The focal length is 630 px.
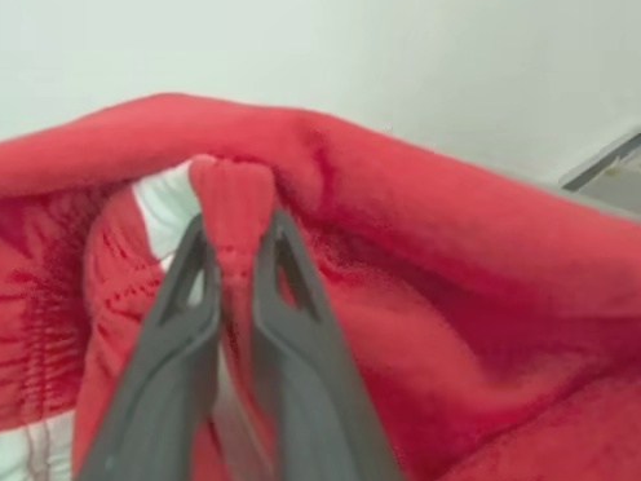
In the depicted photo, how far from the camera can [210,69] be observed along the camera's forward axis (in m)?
0.588

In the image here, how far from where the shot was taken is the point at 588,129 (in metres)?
1.173

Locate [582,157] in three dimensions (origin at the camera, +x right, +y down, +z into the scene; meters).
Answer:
(0.466, -0.152, 1.188)

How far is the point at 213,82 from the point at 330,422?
22.13 inches

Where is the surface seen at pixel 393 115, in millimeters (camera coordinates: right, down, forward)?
(91, -158, 800)

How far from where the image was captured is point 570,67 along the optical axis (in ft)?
3.474

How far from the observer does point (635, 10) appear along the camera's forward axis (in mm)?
1141

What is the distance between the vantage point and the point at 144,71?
54.0 centimetres

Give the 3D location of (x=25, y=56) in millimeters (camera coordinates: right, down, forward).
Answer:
(-232, -146, 462)

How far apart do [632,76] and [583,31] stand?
0.238m

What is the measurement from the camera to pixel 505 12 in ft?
2.895

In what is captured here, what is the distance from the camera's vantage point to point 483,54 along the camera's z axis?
88.4cm

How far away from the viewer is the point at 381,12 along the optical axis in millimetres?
720

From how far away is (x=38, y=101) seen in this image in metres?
0.482
